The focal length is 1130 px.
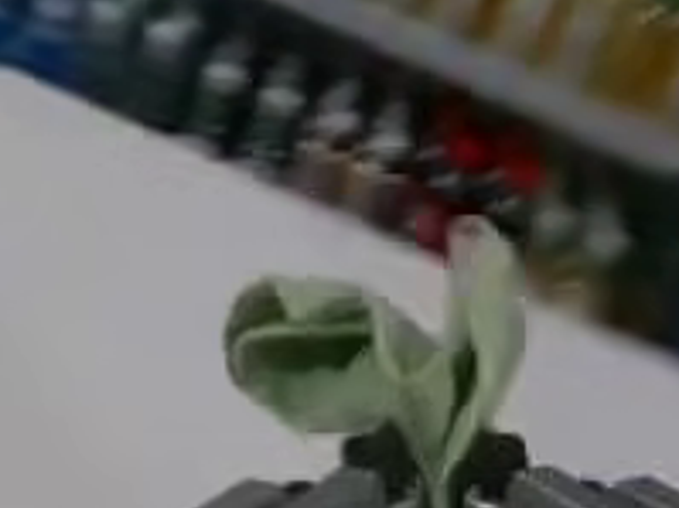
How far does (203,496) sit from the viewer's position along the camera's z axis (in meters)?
0.398

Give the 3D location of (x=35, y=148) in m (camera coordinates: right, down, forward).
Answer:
(-0.145, -0.051, 0.539)

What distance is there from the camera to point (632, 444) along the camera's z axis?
0.538m

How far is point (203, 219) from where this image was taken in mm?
549

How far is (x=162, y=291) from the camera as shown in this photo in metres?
0.488

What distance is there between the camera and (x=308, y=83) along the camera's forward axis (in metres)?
1.451

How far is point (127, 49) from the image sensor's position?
1.341m

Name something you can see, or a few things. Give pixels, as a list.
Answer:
- cloth (394, 363)

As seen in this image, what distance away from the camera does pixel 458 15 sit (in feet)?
4.231

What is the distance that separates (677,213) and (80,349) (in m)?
1.022

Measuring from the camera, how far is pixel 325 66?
150.6cm

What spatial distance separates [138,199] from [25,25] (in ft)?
2.850

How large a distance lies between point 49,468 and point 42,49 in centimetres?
103.3

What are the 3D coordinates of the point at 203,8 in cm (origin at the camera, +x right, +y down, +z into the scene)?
(-17.9, -32.5, 147.3)

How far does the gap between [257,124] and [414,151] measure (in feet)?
0.649
